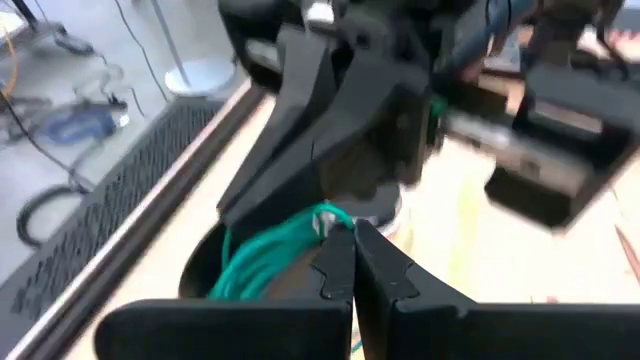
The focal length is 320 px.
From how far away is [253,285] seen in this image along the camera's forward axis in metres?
0.112

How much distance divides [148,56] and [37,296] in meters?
1.958

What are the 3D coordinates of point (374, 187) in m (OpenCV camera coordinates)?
(0.023, 0.002, 0.145)

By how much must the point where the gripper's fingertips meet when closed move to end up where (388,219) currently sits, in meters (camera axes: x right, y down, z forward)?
(0.052, 0.015, 0.196)

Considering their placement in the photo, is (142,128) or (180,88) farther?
(180,88)

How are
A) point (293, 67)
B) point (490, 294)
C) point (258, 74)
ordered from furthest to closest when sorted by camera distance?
point (490, 294)
point (258, 74)
point (293, 67)

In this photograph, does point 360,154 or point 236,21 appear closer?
point 360,154

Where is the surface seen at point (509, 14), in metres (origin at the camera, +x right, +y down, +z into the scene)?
(0.096, -0.087, 0.165)

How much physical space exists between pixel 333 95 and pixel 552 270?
0.881 feet

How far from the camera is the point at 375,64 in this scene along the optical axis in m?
0.119

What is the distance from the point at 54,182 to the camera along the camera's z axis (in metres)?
1.380

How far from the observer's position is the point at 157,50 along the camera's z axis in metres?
2.077

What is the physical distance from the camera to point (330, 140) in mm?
114

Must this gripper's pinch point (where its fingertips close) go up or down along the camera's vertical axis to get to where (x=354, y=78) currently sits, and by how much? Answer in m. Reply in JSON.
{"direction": "up", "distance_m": 0.058}

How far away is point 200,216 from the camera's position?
0.329m

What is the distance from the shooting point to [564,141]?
112mm

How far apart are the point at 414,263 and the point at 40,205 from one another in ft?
5.569

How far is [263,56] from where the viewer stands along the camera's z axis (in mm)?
176

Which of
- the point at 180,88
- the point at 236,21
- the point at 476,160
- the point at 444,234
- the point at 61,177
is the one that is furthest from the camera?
the point at 180,88

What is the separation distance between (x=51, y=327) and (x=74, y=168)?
1495 millimetres

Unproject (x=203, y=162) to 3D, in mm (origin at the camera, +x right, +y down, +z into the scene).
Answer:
(-133, -23, 362)

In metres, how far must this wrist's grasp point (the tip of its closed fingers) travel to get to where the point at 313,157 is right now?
0.031

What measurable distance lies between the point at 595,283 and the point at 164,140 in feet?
2.343

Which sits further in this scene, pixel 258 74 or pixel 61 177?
pixel 61 177

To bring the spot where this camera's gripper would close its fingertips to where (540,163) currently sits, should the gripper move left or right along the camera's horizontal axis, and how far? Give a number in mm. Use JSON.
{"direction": "right", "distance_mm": 70}

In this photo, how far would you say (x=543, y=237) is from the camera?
11.77 inches

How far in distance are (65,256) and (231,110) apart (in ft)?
1.222
